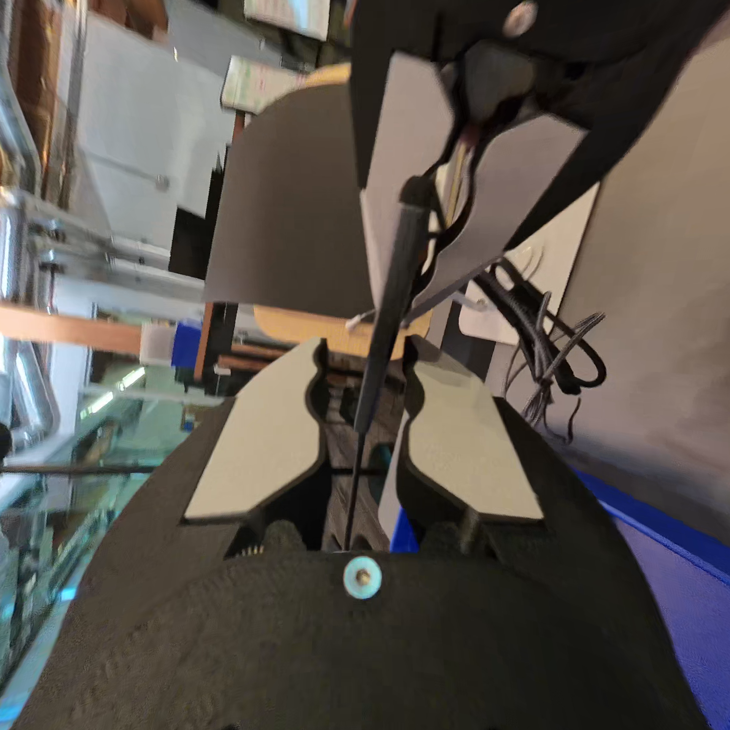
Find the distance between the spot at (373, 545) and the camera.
Roughly 203.6 centimetres.
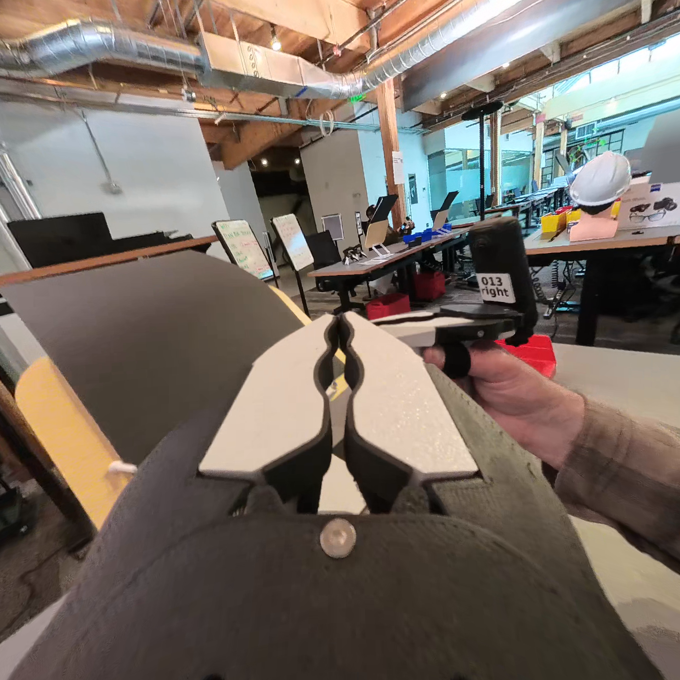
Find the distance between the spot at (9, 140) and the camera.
Roughly 288.0 centimetres.
